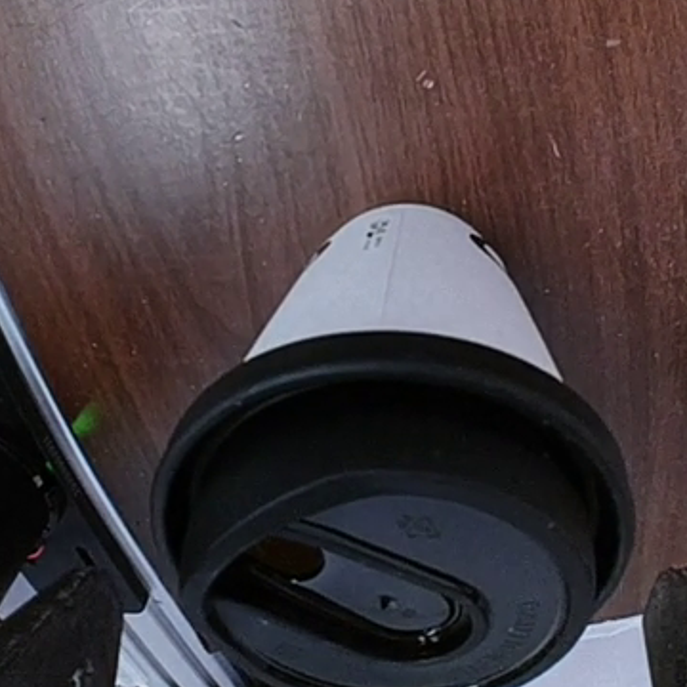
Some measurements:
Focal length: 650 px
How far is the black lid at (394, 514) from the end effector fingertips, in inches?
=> 0.8 in
